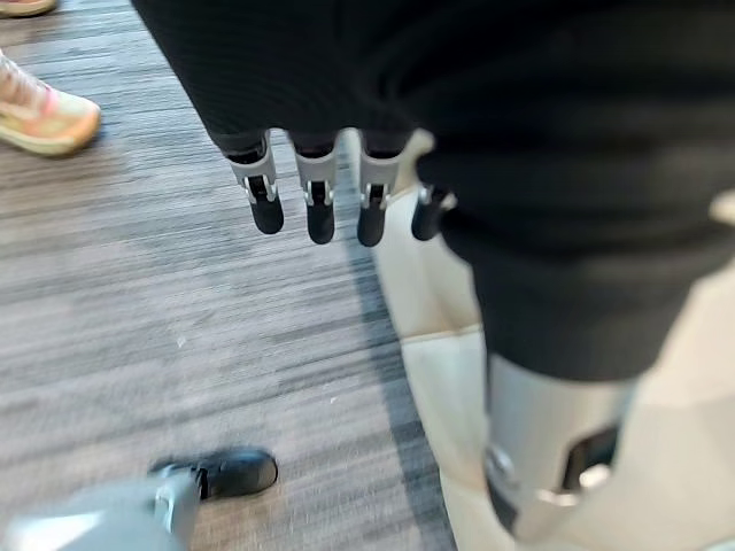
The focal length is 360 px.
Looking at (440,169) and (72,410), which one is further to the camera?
(72,410)

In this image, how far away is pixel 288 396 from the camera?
565 mm

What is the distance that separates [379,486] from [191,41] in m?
0.606

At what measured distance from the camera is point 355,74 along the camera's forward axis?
0.218 feet

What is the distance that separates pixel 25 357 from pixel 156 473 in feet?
0.828

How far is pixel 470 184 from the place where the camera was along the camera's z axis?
0.206 feet

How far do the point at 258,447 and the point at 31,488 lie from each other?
30.1cm

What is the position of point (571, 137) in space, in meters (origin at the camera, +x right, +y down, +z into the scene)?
(0.027, -0.022, 0.049)

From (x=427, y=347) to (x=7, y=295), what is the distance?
62.7 centimetres

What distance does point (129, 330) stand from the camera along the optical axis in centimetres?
54.6

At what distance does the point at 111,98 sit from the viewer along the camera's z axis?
624 mm

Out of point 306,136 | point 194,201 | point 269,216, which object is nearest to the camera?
point 306,136

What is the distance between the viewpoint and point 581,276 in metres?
0.054

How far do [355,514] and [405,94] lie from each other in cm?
61.1

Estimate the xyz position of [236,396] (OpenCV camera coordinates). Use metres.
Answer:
(-0.213, 0.154, 0.551)

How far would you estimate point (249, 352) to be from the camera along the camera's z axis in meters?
0.569

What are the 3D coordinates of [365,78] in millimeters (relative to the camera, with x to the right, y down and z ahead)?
(-2, -40, 66)

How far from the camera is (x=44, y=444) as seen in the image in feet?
1.630

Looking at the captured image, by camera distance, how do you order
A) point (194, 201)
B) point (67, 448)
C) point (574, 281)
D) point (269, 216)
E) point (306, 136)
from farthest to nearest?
1. point (194, 201)
2. point (67, 448)
3. point (269, 216)
4. point (306, 136)
5. point (574, 281)

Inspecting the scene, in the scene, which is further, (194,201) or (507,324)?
(194,201)

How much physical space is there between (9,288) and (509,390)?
73.2 cm

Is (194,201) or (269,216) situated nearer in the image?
(269,216)

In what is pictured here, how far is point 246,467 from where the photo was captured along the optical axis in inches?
19.61
